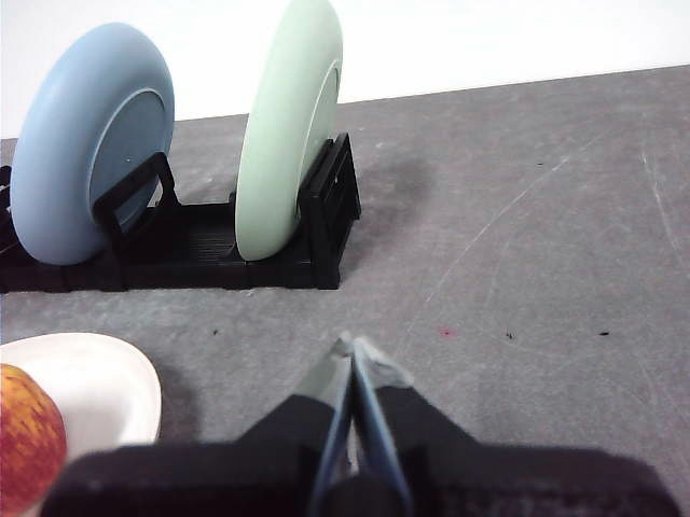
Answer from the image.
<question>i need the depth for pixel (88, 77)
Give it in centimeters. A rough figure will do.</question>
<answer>31</answer>
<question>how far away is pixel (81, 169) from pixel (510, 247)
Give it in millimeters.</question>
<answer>310</answer>
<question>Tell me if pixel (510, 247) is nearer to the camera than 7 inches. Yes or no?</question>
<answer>no</answer>
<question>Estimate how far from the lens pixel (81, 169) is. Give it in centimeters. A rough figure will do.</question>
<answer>33</answer>
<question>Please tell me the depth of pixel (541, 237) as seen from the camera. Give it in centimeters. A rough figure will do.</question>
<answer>37</answer>
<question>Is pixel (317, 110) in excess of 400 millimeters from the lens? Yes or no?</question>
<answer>no</answer>
